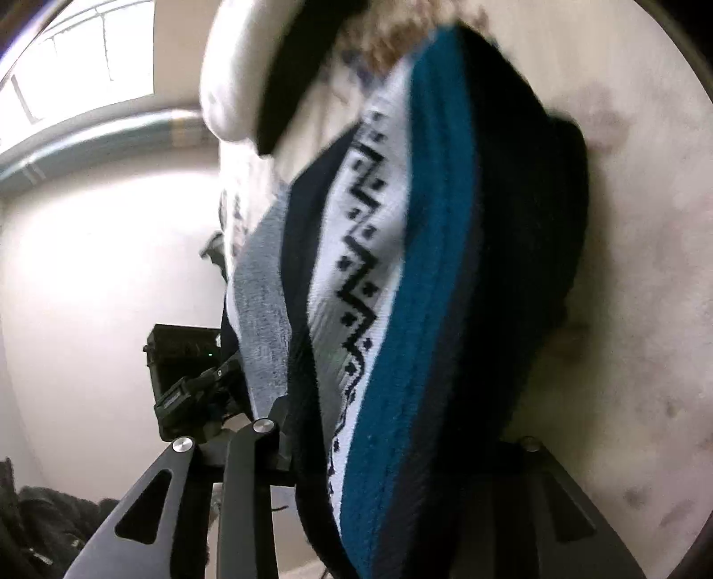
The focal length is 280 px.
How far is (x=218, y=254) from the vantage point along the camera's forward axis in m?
1.663

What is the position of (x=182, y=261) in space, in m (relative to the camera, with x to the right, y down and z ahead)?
(-1.330, -0.334, 1.799)

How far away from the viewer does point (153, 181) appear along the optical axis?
165.9 centimetres

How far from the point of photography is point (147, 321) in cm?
155.7

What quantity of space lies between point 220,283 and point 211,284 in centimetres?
7.8

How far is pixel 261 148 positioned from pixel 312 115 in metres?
0.147

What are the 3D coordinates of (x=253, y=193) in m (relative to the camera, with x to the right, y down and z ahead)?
(-0.200, -0.219, 0.487)

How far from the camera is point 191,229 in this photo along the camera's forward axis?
6.097 ft

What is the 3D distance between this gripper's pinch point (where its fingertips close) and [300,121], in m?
0.295

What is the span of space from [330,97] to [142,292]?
205.5 centimetres

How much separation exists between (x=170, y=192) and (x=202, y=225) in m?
0.439

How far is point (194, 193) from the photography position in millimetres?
1861

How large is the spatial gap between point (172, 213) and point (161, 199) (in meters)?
0.172

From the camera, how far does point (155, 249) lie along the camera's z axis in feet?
5.470

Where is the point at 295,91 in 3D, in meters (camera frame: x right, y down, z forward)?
(-0.069, -0.251, 0.244)

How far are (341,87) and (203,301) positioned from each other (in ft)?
6.660

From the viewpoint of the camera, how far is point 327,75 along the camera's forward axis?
19.7cm

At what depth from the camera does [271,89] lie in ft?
0.812

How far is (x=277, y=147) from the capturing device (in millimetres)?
343
